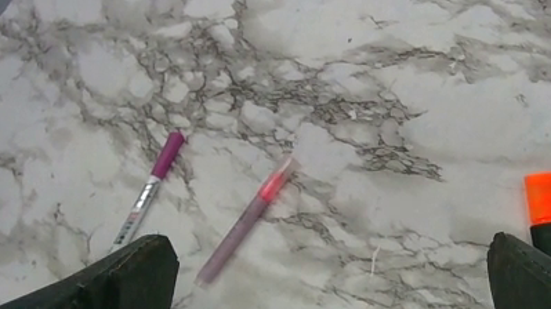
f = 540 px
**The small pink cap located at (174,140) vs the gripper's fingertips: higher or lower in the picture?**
Higher

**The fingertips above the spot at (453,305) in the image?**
Yes

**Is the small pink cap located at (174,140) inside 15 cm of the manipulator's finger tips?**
No

